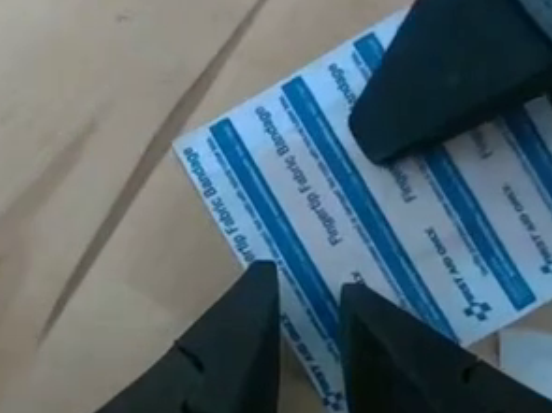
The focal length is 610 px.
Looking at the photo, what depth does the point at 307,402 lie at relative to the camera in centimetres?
11.1

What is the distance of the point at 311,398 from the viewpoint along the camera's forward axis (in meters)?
0.11

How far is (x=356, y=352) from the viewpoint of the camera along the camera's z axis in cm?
9.3

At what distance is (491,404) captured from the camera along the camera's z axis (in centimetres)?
6.5

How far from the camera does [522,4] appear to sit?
79 millimetres

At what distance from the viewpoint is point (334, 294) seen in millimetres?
116

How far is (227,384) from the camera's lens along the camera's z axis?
0.223 feet

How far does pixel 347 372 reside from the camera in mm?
100

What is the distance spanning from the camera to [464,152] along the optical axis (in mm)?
121
